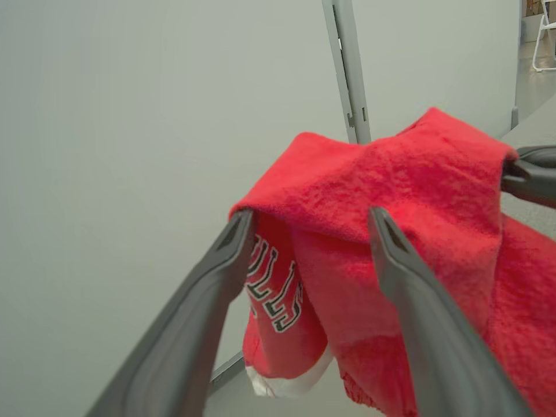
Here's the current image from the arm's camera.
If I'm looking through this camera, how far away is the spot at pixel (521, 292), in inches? Roughly 4.8in from the viewpoint.
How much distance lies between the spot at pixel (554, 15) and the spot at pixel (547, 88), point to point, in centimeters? It's about 101.2cm.
